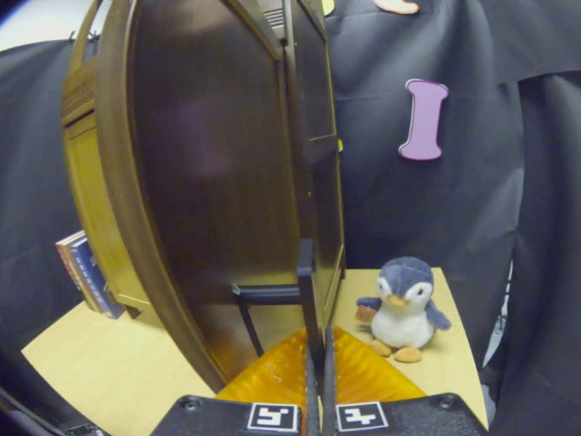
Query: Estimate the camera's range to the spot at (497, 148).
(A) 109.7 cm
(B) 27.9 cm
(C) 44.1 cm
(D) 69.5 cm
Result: (D)
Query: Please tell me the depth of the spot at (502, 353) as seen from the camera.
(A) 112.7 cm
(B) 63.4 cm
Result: (B)
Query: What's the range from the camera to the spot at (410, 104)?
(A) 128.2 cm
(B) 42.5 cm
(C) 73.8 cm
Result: (C)
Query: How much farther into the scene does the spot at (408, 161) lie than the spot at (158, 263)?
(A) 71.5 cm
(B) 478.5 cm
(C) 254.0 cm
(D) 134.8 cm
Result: (A)
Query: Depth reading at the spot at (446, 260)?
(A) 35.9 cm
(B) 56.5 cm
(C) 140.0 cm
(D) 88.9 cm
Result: (D)
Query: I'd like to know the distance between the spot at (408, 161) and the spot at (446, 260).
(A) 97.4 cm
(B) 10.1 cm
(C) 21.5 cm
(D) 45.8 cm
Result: (D)
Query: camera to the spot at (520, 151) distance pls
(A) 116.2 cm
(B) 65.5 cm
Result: (B)
